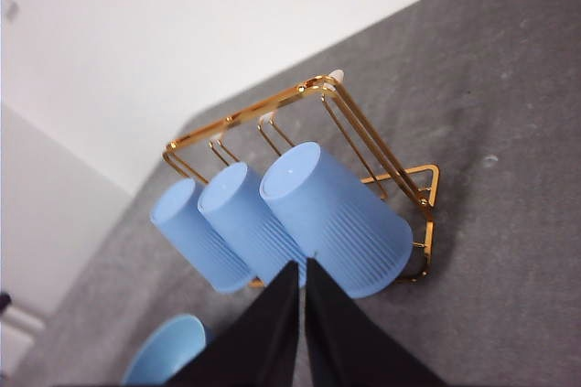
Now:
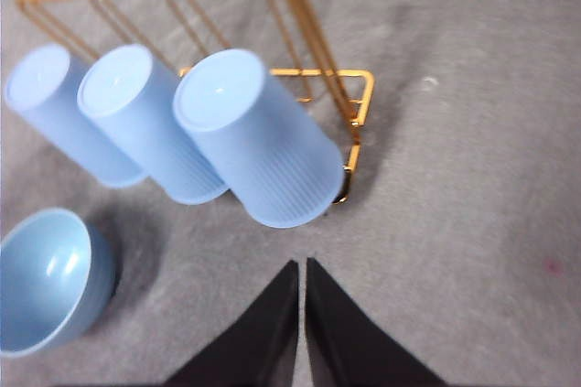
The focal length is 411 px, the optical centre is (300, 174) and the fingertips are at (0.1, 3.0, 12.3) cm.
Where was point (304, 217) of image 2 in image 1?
[379, 282]
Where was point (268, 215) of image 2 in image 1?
[346, 281]
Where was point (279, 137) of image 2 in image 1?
[339, 198]
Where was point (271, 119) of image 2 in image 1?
[329, 183]
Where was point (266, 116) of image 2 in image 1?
[325, 181]
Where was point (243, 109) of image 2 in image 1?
[305, 176]
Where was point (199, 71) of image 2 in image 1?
[277, 163]
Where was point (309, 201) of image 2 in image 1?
[381, 264]
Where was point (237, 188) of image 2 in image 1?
[313, 252]
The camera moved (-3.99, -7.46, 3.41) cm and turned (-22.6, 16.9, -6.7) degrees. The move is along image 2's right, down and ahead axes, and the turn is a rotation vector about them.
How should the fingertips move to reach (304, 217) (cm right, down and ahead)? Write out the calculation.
In image 1: (379, 282)
Lens distortion: small
With the camera's turn undone = (379, 282) rotated by (22.6, -16.9, 6.7) degrees = (252, 117)
Parallax in y = 117 - 217 = -100 px
Pixels from centre = 117 - 174 = -57 px
Depth = (focal length × move down - pixels from centre × move ahead) / parallax = (411 × (-7.46) - (-57) × 3.41) / (-100) = (-3066.06 - (-194.37)) / (-100) = -2871.69 / (-100) = 28.7 cm
Right of the camera = (x - centre x) × depth / focal length = (304 - 300) × 28.7 / 411 = 0.3 cm
Down from the camera = (y - centre y) × depth / focal length = (217 - 174) × 28.7 / 411 = 3.0 cm
From the fingertips = (right, down, depth) - fingertips = (0.3, 3.0, 28.7) - (0.1, 3.0, 12.3) = (0.2, 0.0, 16.4) cm
Between the fingers? no
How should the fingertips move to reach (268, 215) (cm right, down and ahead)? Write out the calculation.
In image 1: (346, 281)
Lens distortion: small
With the camera's turn undone = (346, 281) rotated by (22.6, -16.9, 6.7) degrees = (220, 113)
Parallax in y = 113 - 215 = -102 px
Pixels from centre = 113 - 174 = -61 px
Depth = (focal length × move down - pixels from centre × move ahead) / parallax = (411 × (-7.46) - (-61) × 3.41) / (-102) = (-3066.06 - (-208.01)) / (-102) = -2858.05 / (-102) = 28.0 cm
Right of the camera = (x - centre x) × depth / focal length = (268 - 300) × 28.0 / 411 = -2.2 cm
Down from the camera = (y - centre y) × depth / focal length = (215 - 174) × 28.0 / 411 = 2.8 cm
From the fingertips = (right, down, depth) - fingertips = (-2.2, 2.8, 28.0) - (0.1, 3.0, 12.3) = (-2.3, -0.2, 15.7) cm
Between the fingers? no
